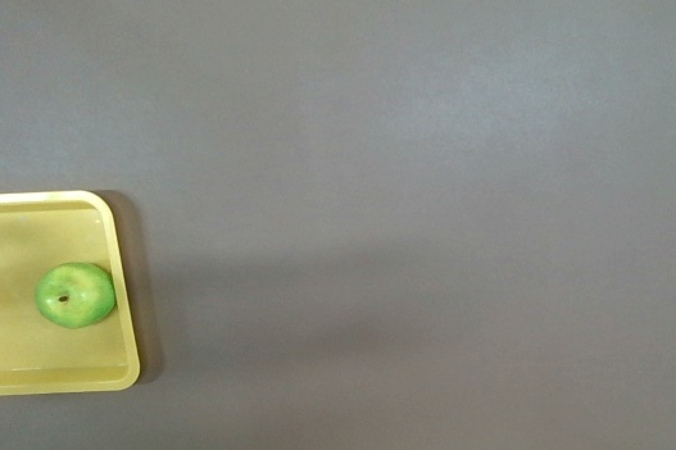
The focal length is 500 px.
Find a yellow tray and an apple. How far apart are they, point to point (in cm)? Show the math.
Yellow tray: at (48, 230), depth ≈ 63.2 cm
Apple: at (73, 294), depth ≈ 58.9 cm
Gap in the image plane ≈ 10.3 cm
Depth gap = 63.2 - 58.9 = 4.3 cm
Distance = √(gap in the image plane² + depth gap²) = √(10.3² + 4.3²) = 11.2 cm
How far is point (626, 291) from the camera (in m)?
0.646
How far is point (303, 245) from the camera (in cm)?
63.8
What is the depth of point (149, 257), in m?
0.644
